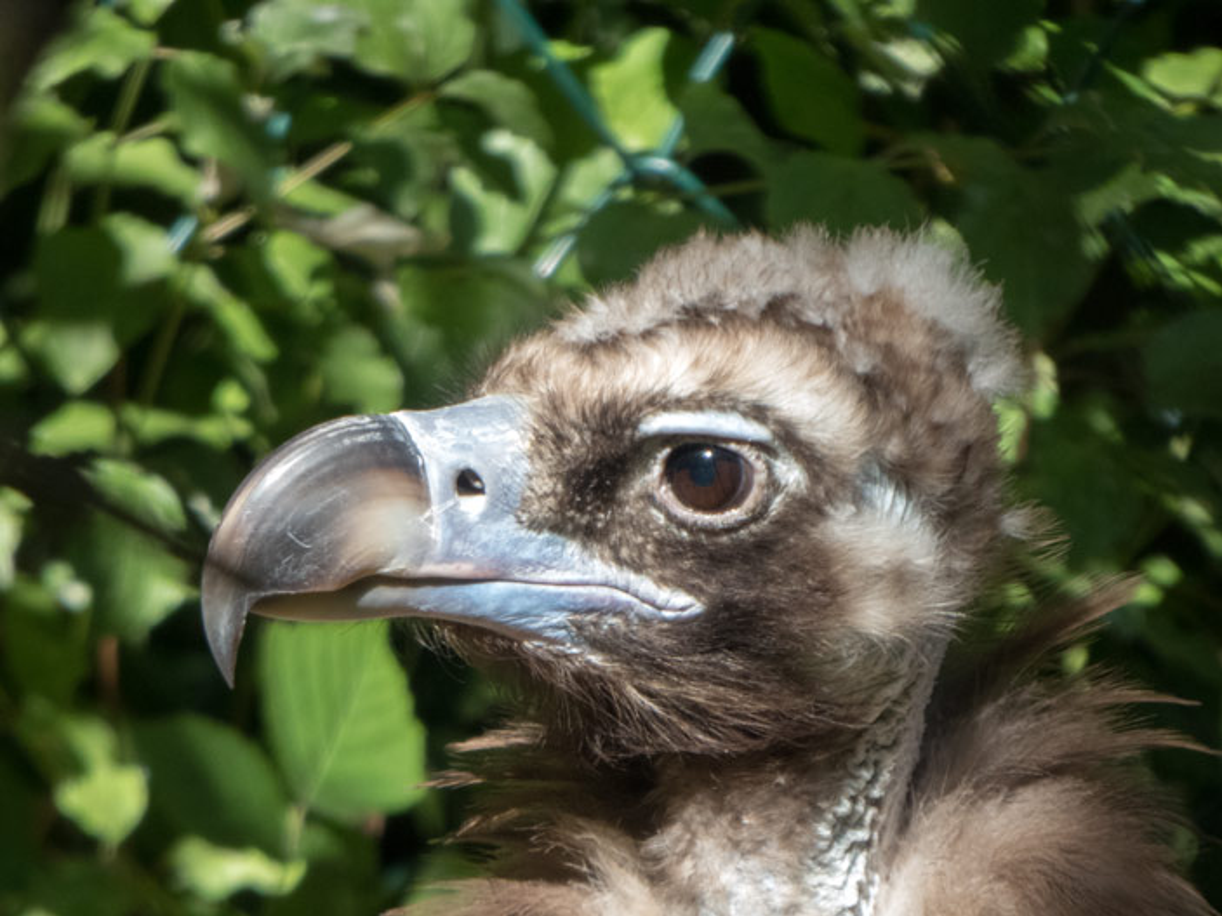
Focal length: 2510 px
closest to lens, the vulture @ 753,701 or the green leaf @ 341,718 - The vulture
the green leaf @ 341,718 grip opening - 3.5 cm
